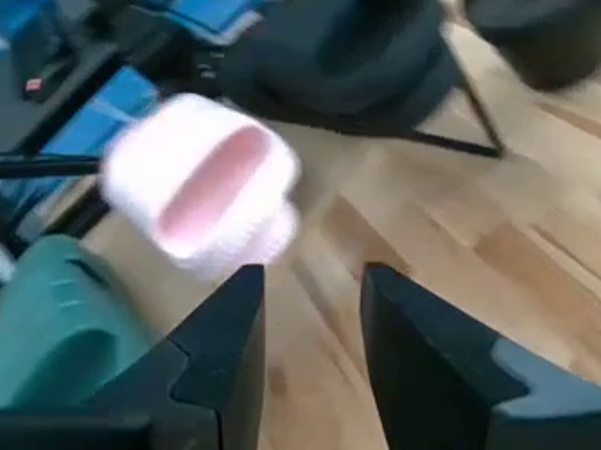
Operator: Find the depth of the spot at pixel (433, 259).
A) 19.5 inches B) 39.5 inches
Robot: A
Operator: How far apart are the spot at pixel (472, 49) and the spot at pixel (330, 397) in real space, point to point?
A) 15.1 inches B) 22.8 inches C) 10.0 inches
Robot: A
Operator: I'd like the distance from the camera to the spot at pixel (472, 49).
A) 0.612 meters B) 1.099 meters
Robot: A
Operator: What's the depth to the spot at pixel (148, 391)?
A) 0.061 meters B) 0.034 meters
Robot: A
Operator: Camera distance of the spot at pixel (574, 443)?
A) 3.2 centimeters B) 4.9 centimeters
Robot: B
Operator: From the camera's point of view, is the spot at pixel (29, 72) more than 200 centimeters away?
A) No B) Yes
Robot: A
